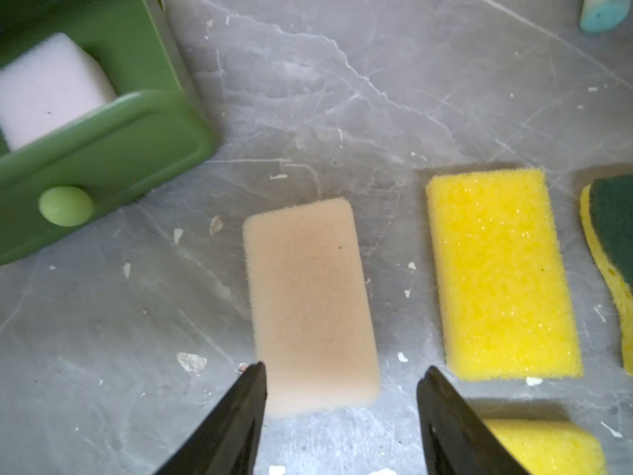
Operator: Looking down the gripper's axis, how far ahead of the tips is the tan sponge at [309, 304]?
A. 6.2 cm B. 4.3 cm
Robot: A
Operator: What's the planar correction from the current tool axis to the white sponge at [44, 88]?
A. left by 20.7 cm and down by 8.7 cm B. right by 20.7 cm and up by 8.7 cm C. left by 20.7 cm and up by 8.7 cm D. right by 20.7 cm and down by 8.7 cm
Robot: C
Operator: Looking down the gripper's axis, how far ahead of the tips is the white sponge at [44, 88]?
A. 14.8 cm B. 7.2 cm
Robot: A
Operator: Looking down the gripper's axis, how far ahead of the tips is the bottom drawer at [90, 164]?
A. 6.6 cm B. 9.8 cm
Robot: B
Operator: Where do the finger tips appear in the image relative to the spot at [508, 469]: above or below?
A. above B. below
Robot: A
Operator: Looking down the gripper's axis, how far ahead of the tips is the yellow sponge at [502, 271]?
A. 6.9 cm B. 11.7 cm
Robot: A
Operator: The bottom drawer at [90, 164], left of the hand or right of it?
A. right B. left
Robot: B
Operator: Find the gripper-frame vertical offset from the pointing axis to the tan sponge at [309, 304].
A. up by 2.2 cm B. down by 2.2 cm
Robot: B
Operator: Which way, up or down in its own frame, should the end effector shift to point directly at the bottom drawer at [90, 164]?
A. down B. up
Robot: B
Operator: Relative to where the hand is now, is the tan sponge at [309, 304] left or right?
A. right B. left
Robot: B
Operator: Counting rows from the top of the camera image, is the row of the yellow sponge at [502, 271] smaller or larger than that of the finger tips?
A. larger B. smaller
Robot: B
